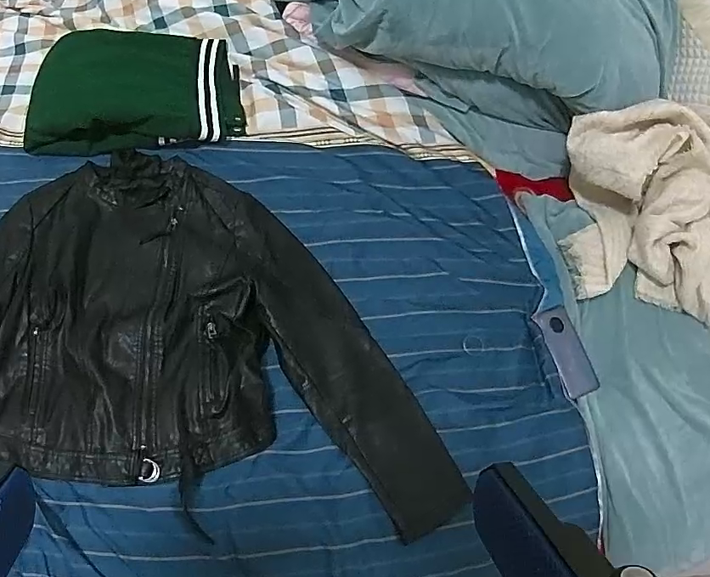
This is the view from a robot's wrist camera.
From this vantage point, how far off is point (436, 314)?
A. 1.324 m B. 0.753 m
B.
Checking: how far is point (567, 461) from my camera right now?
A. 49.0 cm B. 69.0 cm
B.
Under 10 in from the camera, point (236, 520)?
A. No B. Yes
A.
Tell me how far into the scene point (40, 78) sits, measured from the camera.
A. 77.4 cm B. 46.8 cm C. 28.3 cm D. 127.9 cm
A.
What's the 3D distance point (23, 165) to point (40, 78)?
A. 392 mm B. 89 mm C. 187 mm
C.
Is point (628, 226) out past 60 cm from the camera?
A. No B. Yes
B.
